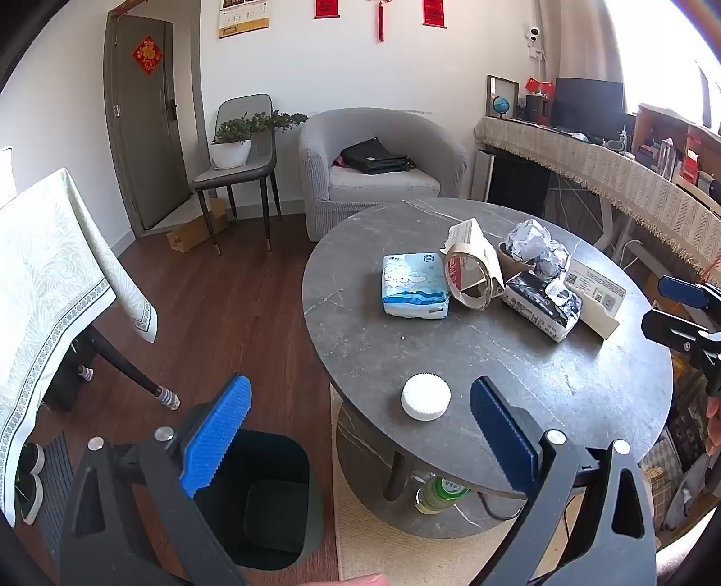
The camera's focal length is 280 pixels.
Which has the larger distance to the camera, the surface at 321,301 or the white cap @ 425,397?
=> The surface at 321,301
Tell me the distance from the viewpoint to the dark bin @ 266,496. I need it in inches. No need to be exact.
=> 20 in
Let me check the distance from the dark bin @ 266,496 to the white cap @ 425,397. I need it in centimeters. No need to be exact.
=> 58 cm
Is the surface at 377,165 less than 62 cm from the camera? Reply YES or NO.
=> NO
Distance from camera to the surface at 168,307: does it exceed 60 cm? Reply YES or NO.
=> YES
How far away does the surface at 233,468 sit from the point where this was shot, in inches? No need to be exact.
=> 18 in
